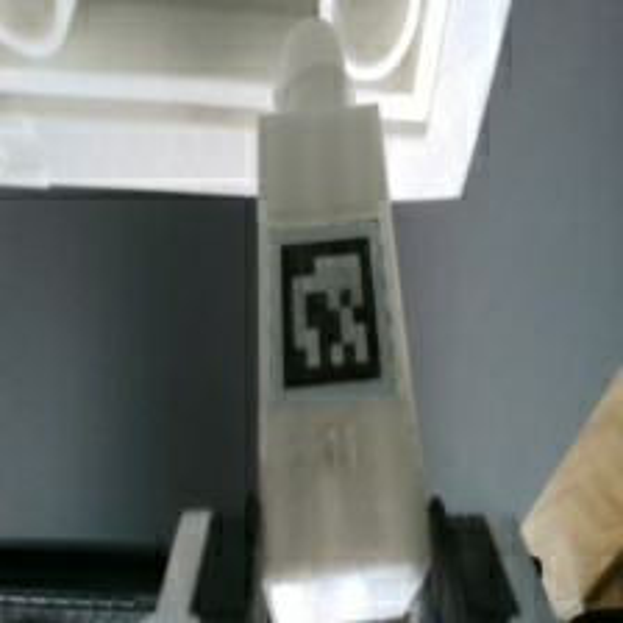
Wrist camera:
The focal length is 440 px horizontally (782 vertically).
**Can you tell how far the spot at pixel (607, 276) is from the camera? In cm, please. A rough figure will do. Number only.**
26

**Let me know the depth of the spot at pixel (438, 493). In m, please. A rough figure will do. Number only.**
0.40

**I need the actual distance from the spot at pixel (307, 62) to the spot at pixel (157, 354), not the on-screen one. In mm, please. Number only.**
214

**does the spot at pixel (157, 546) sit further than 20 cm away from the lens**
yes

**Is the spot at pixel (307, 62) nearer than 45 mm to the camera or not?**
no

